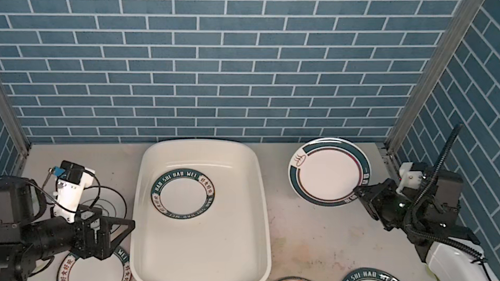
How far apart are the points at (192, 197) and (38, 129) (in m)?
0.550
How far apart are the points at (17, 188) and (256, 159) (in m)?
0.695
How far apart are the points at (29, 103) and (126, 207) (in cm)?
43.5
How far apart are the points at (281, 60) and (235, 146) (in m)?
0.263
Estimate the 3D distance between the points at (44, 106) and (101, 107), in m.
0.167
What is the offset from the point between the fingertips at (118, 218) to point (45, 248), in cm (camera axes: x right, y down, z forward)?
-8.5, 3.2, -12.2
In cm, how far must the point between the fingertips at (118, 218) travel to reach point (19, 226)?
20.0
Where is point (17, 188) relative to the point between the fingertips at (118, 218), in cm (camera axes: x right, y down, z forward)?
-10.8, -5.8, -16.2
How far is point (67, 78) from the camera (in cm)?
108.5
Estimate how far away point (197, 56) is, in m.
1.030
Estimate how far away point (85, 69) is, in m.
1.060
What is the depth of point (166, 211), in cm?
105.5
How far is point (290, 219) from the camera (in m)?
1.067
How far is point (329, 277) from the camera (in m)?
0.950
